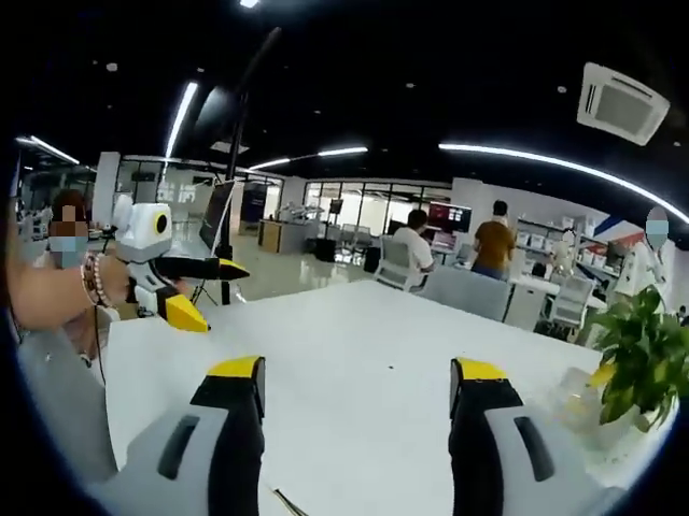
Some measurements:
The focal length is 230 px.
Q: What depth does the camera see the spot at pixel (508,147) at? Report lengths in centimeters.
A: 283.0
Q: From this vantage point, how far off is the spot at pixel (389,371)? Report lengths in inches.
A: 18.5
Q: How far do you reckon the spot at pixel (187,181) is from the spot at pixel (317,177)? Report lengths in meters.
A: 3.485
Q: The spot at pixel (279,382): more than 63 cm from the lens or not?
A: No.
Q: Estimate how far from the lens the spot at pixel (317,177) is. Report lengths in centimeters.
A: 538.0
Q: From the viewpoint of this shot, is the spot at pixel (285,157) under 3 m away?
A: No.
